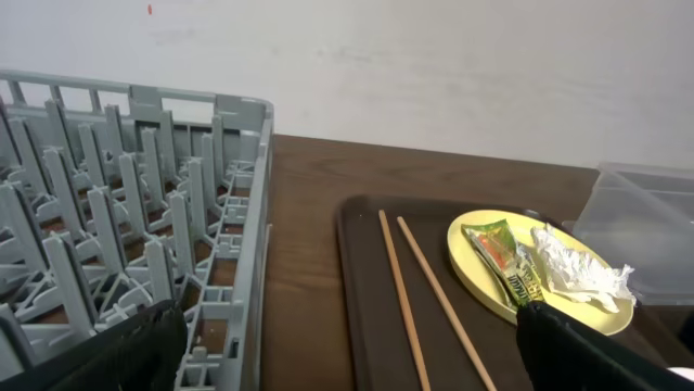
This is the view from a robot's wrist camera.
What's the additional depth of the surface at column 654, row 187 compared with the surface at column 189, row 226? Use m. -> Close to 0.190 m.
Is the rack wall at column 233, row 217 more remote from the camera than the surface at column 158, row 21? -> no
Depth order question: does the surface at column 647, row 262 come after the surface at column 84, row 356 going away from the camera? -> yes
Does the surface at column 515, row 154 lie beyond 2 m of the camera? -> no
